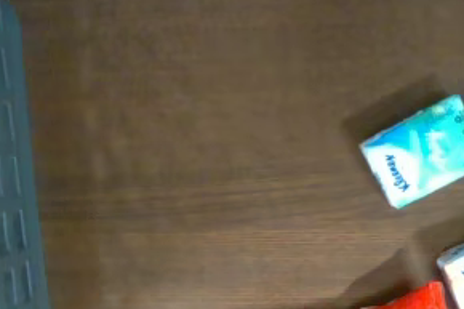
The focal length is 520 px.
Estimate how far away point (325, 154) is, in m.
0.388
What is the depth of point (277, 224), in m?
0.395
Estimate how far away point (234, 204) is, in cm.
39.4
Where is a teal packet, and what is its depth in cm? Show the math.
Pixel: (423, 152)
Endpoints: (408, 119), (443, 186)
Span in the image = √((443 − 408)² + (186 − 119)²) = 76 px
True span ≈ 5.2 cm
Distance from the camera = focal length × true span ÷ span in the image = 520 × 5.2 ÷ 76 = 35.6 cm
